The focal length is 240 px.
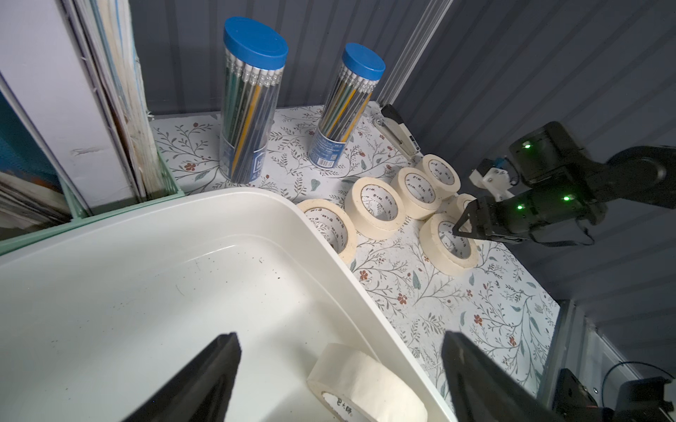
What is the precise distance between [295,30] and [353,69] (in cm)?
20.0

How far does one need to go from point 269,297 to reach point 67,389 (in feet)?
0.603

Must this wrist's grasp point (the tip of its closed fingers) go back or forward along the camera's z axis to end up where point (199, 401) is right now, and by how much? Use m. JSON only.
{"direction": "back", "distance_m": 0.024}

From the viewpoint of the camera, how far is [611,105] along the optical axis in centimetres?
44.6

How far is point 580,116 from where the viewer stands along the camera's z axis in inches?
18.90

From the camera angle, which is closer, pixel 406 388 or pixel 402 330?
pixel 406 388

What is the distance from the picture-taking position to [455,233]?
0.471 meters

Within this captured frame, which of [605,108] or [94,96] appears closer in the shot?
[94,96]

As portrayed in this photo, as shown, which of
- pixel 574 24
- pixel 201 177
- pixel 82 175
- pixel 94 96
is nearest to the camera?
pixel 94 96

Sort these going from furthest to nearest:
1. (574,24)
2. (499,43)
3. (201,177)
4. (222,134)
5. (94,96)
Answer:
(499,43) → (574,24) → (201,177) → (222,134) → (94,96)

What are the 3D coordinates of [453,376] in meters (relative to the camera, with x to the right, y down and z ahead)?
(0.043, 0.057, 0.087)

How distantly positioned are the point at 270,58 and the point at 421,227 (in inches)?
15.61

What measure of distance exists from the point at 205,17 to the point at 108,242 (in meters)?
0.335

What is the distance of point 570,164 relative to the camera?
0.322 metres

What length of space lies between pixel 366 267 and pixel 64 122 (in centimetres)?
36.9

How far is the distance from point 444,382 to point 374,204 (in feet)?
0.973

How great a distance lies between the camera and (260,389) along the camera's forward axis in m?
0.256

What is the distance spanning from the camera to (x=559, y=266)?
22.57 inches

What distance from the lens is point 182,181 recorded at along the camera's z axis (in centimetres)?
35.4

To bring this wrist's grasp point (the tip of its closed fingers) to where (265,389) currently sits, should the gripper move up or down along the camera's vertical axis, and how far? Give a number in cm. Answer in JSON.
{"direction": "down", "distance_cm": 13.2}

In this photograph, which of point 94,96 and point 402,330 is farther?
point 402,330

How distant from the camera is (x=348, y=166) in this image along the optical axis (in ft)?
1.706

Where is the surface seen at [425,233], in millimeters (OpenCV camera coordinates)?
(174, 43, 468)

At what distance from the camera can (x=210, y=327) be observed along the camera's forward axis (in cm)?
26.8

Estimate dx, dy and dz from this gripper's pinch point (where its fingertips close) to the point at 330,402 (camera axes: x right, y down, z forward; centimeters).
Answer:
(-0.8, 14.1, 15.7)

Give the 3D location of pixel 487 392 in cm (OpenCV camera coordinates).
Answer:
(4.3, 4.9, 6.8)

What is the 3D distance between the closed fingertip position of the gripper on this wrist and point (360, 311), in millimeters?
191
